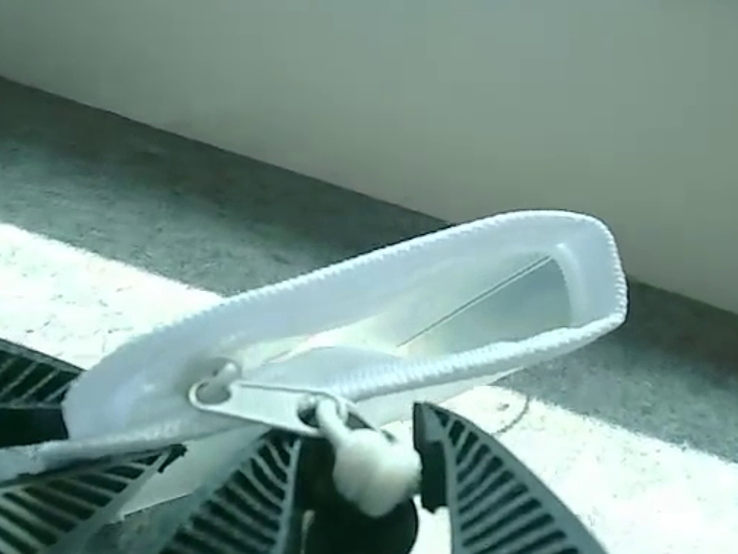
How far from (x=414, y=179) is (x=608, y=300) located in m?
0.348

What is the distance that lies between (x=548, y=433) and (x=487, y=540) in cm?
28.6

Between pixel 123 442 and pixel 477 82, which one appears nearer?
pixel 123 442

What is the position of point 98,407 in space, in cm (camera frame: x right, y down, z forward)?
(-5.7, 2.7, 14.3)

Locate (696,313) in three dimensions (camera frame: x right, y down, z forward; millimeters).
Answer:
(249, 28, 485)

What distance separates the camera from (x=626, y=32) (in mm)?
413

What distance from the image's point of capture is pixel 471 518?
9.5cm

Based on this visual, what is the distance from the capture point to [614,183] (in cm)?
46.9

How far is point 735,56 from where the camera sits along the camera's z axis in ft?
1.326

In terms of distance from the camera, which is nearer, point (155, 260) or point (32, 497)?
point (32, 497)

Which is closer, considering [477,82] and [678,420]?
[678,420]

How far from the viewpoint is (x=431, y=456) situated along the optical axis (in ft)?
0.383

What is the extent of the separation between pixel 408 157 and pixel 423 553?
30.0 cm

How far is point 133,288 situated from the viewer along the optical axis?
39.5cm

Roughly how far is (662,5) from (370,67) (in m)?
0.194

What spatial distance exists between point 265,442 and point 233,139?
0.445 metres

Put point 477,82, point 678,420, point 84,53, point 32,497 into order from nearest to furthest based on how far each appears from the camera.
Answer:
point 32,497
point 678,420
point 477,82
point 84,53

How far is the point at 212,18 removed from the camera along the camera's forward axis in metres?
0.483

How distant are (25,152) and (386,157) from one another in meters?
0.257

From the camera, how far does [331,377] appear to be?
0.481ft

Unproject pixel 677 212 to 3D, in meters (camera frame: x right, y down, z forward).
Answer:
(0.225, -0.047, 0.468)

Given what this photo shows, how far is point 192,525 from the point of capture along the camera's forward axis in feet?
0.303

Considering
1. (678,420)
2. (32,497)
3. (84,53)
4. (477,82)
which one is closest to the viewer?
(32,497)
